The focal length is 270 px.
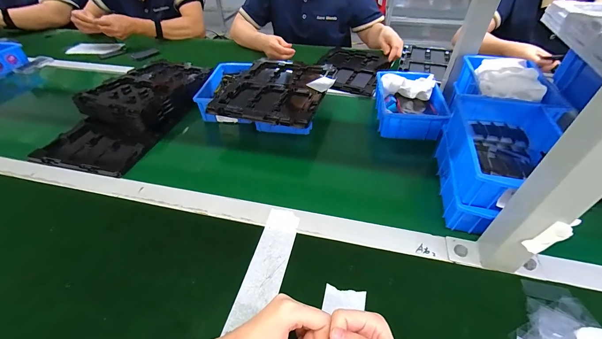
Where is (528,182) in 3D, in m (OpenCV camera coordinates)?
(0.255, 0.015, 0.303)

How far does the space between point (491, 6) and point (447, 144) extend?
0.323 m

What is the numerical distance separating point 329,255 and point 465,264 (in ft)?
0.615

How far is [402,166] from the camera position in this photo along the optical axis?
0.606m

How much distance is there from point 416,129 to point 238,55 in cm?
75.5

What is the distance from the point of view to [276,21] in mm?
1052

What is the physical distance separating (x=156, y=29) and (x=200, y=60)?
0.766 feet

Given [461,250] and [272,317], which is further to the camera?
[461,250]

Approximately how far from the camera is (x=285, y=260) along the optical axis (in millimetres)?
391

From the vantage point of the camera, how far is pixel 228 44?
3.356 feet

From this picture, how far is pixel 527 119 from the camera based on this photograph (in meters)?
0.453

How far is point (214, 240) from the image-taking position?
1.395 ft

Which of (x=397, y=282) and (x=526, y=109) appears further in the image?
(x=526, y=109)

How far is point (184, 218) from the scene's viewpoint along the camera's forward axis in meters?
0.451

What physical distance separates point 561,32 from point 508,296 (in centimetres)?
48.4

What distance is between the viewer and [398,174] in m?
0.612

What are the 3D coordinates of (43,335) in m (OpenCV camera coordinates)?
(-0.318, 0.205, 0.334)

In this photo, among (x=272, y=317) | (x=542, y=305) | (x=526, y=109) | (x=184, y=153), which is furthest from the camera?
(x=184, y=153)

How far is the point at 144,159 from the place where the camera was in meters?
0.570

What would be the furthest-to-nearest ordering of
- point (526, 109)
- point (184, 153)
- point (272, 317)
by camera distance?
point (184, 153) > point (526, 109) > point (272, 317)

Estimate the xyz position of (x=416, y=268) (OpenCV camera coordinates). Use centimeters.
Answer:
(16.0, 13.8, 37.5)

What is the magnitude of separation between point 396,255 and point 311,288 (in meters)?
0.132

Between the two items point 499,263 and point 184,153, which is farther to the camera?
point 184,153
